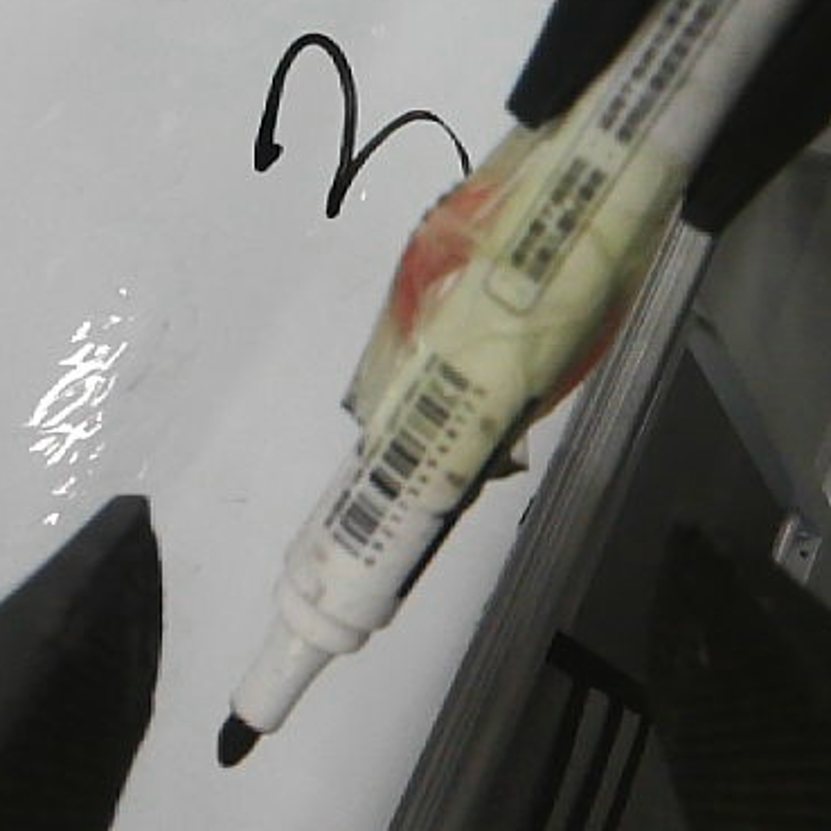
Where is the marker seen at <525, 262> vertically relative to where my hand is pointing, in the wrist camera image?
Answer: up 31 millimetres
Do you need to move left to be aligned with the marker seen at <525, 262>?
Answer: nope
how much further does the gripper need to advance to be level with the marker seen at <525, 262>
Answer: approx. 13 millimetres
